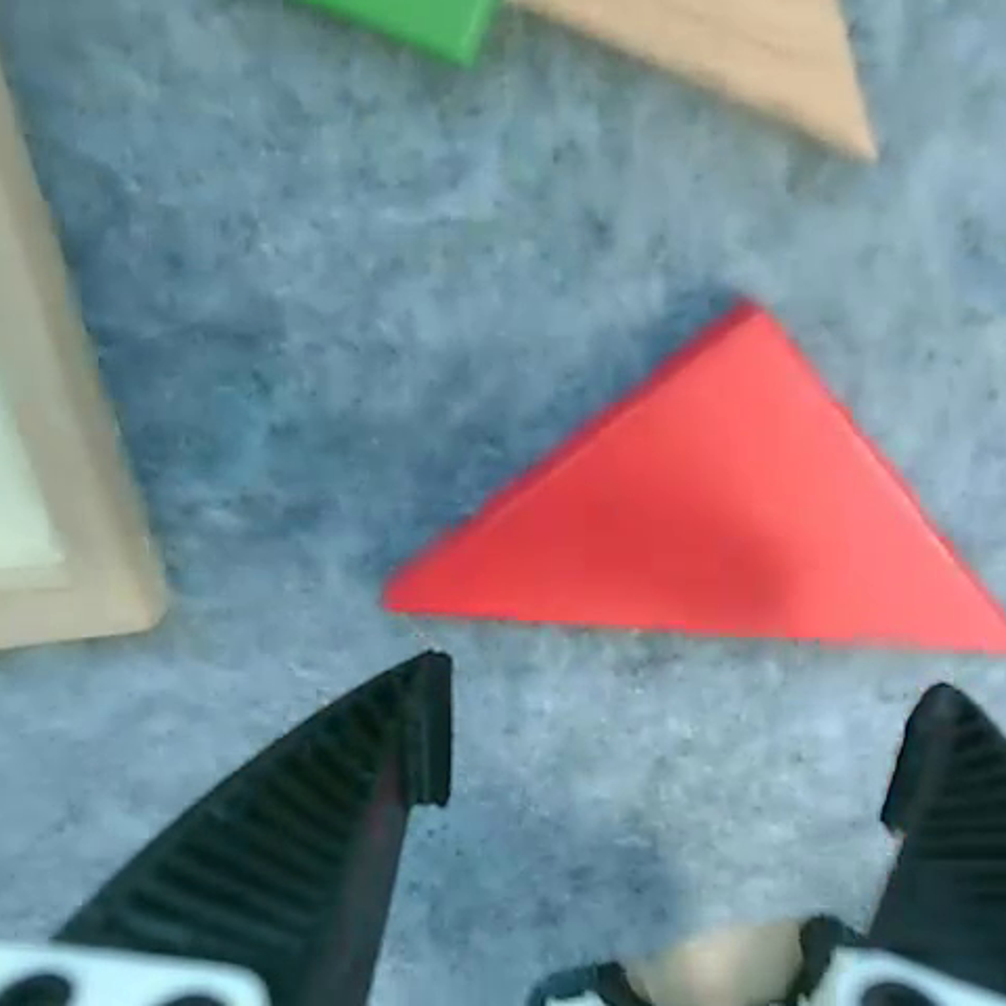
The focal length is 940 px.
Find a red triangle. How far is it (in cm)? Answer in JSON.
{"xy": [724, 504], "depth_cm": 13.1}
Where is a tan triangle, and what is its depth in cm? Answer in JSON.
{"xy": [774, 53], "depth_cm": 10.8}
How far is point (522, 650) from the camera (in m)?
0.150
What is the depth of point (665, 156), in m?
0.121
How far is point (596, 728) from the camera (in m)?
0.156
